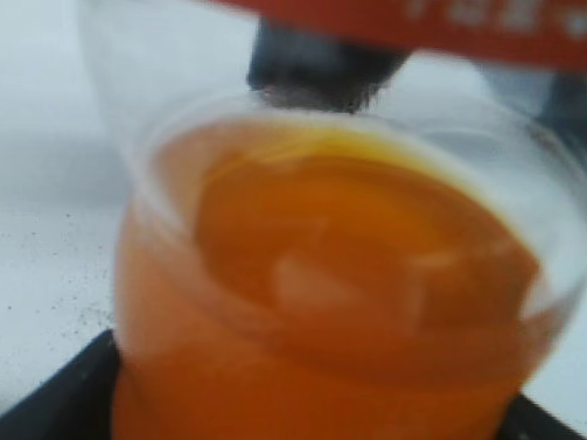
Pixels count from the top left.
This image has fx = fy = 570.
### I want to know how far the spot at (39,322) is from the spot at (21,181). (in meters)
The spot at (39,322) and the spot at (21,181) sit about 0.074 meters from each other.

### What's the depth of the spot at (39,322) in this frame? (in meters)
The range from the camera to the spot at (39,322) is 0.158 meters.

### hey which is further back, the spot at (71,348) or the spot at (21,181)
Depth comparison of the spot at (71,348) and the spot at (21,181): the farther is the spot at (21,181).

### How far is the spot at (26,103) from me, looking through this camera? (in meters)
The distance from the camera to the spot at (26,103) is 0.261 meters.

### How far is the spot at (7,111) located from the spot at (29,299)? (in meters)
Straight-line distance, the spot at (7,111) to the spot at (29,299): 0.124 meters.

